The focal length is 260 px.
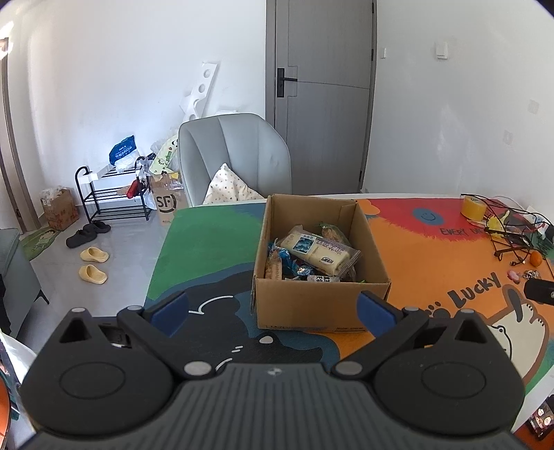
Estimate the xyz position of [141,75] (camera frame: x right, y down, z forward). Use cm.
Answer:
(-98.4, -116.8, 148.6)

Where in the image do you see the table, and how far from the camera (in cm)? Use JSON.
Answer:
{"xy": [207, 242], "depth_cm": 48.8}

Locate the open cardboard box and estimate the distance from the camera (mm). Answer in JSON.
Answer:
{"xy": [322, 308], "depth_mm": 281}

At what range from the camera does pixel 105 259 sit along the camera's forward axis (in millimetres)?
1506

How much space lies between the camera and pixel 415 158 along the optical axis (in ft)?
4.49

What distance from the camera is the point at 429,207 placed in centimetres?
63.2

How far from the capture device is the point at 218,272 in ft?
1.37

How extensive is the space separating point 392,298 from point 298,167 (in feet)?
5.94

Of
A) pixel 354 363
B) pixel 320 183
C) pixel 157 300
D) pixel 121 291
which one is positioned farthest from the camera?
pixel 320 183

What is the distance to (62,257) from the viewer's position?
4.893 ft

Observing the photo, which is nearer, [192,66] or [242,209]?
[242,209]

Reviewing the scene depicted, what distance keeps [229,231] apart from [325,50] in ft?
5.79

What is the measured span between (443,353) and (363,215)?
343 mm

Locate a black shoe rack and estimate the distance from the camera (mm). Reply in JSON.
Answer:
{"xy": [114, 194], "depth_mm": 1906}

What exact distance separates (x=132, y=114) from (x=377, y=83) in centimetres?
191.7

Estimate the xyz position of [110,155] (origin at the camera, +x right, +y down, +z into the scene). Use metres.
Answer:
(-1.232, -0.578, 1.611)

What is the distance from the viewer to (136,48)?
135.3cm

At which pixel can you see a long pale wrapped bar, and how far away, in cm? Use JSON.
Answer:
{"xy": [316, 252], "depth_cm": 36.8}

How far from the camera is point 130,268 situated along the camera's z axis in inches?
57.70

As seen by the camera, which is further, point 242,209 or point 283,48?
point 283,48

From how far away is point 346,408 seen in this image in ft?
0.15

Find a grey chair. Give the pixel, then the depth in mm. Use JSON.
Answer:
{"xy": [239, 155], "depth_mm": 987}
